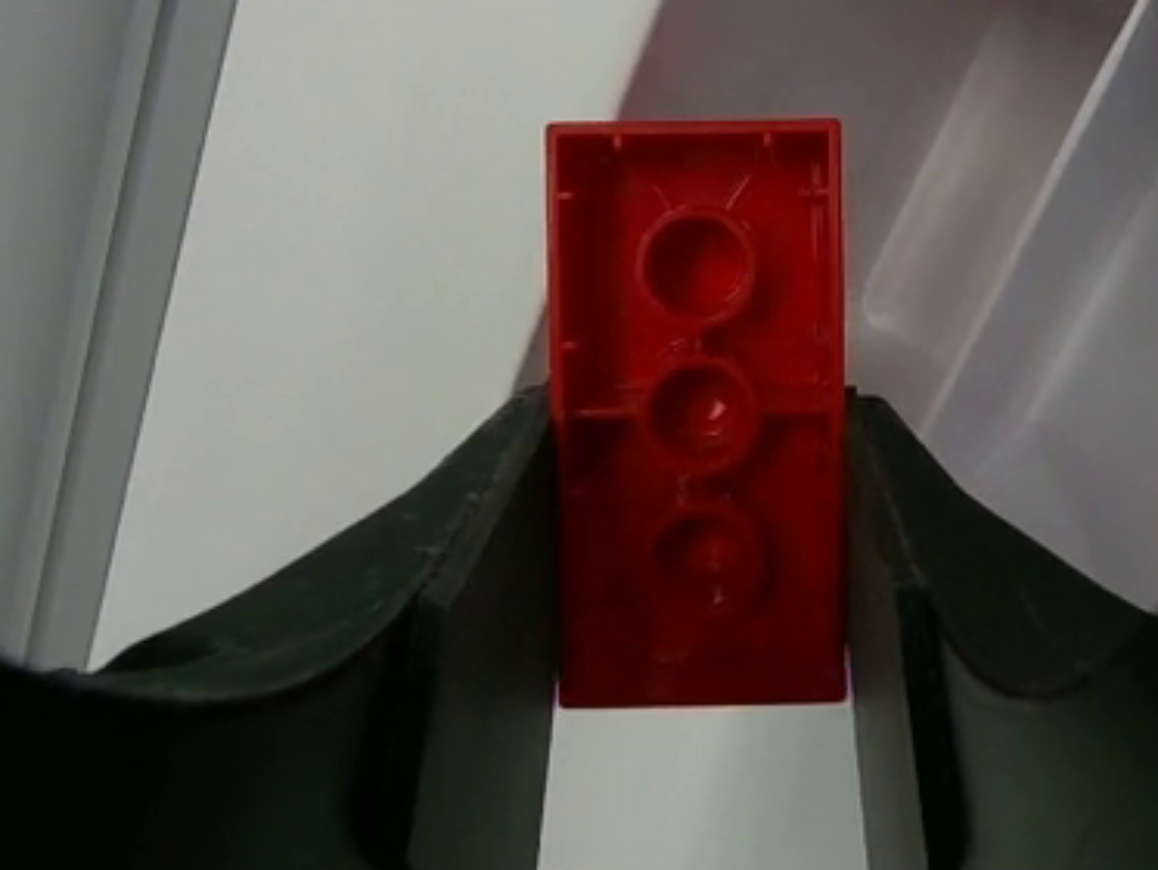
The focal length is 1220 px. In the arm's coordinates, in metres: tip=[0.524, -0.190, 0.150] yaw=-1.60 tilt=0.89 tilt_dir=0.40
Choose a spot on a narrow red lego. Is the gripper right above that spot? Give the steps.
Narrow red lego: pixel (693, 340)
Spot straight below the gripper: (708, 423)
Gap right in the image ≈ 0.007 m
Gap up in the image ≈ 0.013 m
Image right, in the arm's axes = (cos(yaw), sin(yaw)) = (cos(-1.60), sin(-1.60)) = (-0.029, -1.000)
Image up, in the arm's axes = (-sin(yaw), cos(yaw)) = (1.000, -0.029)
Move = gap right × image right + gap up × image up = 0.007 × (-0.029, -1.000) + 0.013 × (1.000, -0.029) = (0.013, -0.007) m
Target = tip + move = (0.524, -0.190) + (0.013, -0.007) = (0.537, -0.197) m
Length of the move = √(0.013² + (-0.007)²) = 0.015 m
Lined up (within 0.02 m)? 0.015 < 0.02, so yes
